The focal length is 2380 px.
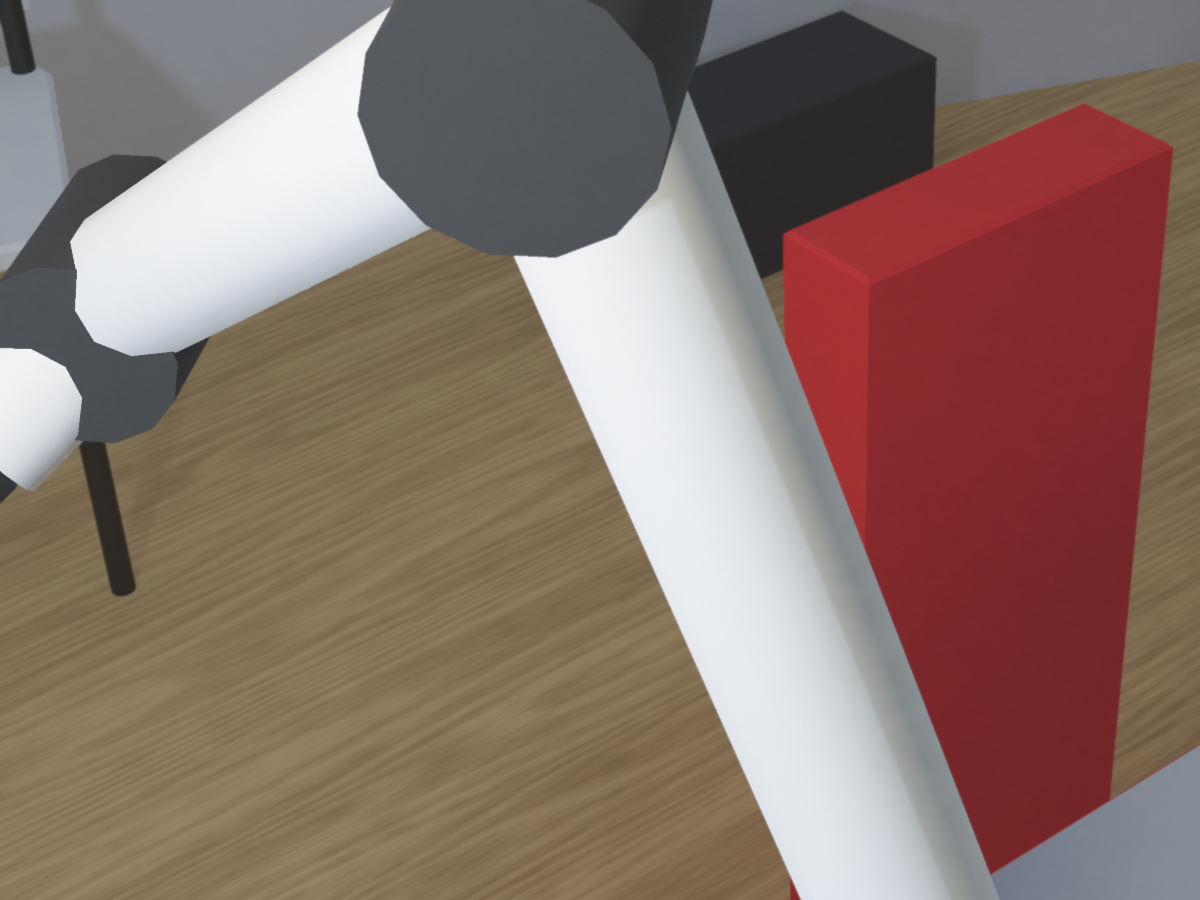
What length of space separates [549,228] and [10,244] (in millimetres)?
1903

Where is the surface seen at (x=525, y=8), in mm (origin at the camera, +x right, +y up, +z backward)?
(-16, 97, -525)

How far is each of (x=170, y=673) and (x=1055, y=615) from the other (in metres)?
0.99

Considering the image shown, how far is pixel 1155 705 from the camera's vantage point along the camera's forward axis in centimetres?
240.5

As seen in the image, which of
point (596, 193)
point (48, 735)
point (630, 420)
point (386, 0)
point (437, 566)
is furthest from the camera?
point (386, 0)

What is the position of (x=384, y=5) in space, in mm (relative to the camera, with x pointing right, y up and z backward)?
(-286, 590, -3161)

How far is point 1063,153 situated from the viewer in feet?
5.97

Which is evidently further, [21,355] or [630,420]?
[21,355]

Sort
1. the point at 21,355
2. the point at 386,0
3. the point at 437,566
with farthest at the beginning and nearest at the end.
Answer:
the point at 386,0, the point at 437,566, the point at 21,355

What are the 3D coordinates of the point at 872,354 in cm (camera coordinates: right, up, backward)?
(19.7, 6.9, -172.4)

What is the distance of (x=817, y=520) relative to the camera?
24.67 inches

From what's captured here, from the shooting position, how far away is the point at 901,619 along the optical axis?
1.90 m

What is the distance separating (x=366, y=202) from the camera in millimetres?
626

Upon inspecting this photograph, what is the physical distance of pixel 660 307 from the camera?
22.86 inches

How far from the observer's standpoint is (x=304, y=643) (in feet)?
8.38

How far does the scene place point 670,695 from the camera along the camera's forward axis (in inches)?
96.70

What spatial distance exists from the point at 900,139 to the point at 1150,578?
81.5cm

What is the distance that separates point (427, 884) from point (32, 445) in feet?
4.88

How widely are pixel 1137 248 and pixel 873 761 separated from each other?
1.27m

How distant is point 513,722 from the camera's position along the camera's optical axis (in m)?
2.44

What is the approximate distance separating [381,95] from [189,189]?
0.18 m

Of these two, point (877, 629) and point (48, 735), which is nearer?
point (877, 629)

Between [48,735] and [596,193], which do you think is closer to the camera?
[596,193]
